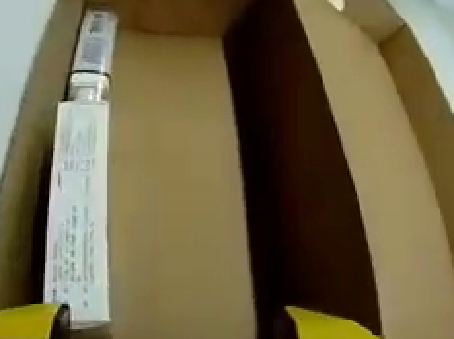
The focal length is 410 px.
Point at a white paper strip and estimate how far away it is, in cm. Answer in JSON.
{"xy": [78, 213], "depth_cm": 17.7}
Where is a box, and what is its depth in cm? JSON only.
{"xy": [176, 184], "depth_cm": 26.6}
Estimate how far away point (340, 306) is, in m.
0.162
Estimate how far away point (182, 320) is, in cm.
21.0
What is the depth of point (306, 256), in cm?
19.9
